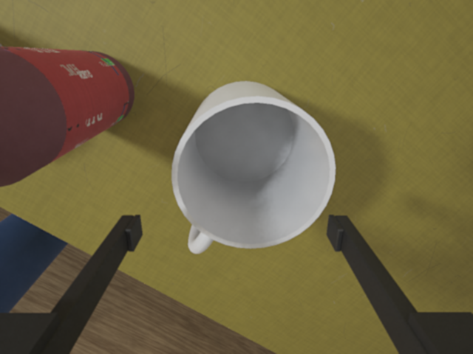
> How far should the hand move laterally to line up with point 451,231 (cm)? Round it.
22 centimeters to the right, roughly.
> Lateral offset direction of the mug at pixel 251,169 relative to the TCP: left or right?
Right, judging by the image.
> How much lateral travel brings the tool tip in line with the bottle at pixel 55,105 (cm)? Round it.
8 centimeters to the left, more or less.
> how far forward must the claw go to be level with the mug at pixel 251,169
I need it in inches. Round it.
About 5 inches along the axis.
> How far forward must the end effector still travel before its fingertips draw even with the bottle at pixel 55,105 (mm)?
About 12 millimeters along the axis.
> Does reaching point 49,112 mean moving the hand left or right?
I'd say left.
